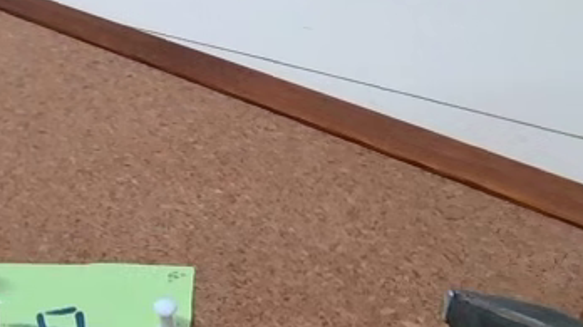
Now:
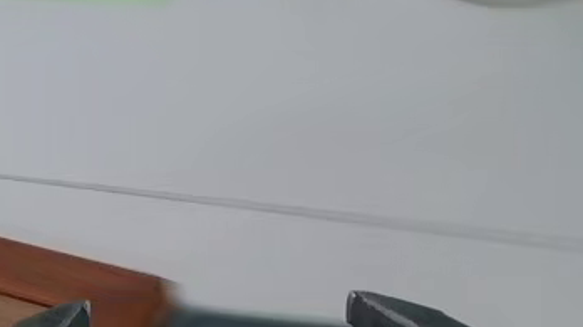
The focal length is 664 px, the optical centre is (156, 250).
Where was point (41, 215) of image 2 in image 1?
[523, 149]
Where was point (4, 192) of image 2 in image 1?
[480, 123]
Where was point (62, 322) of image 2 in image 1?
on the gripper
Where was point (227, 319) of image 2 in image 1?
out of view
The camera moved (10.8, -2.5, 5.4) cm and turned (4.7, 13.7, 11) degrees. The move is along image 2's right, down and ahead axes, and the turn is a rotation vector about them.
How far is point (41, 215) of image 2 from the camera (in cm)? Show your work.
Same point in image 1: (523, 149)
Lens distortion: small
Corrected for the turn = (523, 149) rotated by (-4.7, -13.7, -11) degrees = (317, 164)
Parallax in x = 317 - 41 = 276 px
Pixels from centre = 317 - 156 = 161 px
Depth = (focal length * move right - pixels from centre * move ahead) / parallax = (664 * 10.8 - 161 * 5.4) / 276 = (7171.2 - 869.4) / 276 = 6301.8 / 276 = 22.8 cm
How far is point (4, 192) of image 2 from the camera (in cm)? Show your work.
Same point in image 1: (480, 123)
Lens distortion: small
Corrected for the turn = (480, 123) rotated by (-4.7, -13.7, -11) degrees = (277, 147)
Parallax in x = 277 - 4 = 273 px
Pixels from centre = 277 - 156 = 121 px
Depth = (focal length * move right - pixels from centre * move ahead) / parallax = (664 * 10.8 - 121 * 5.4) / 273 = (7171.2 - 653.4) / 273 = 6517.8 / 273 = 23.9 cm
